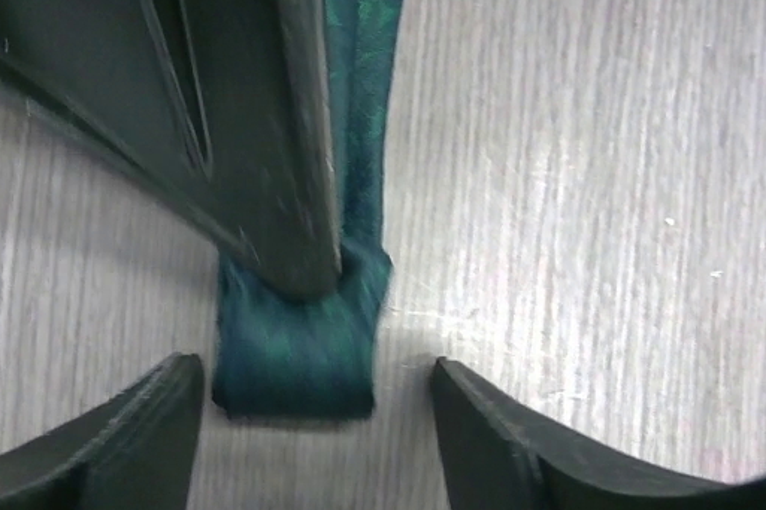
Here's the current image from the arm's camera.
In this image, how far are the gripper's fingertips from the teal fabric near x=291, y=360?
1.4 centimeters
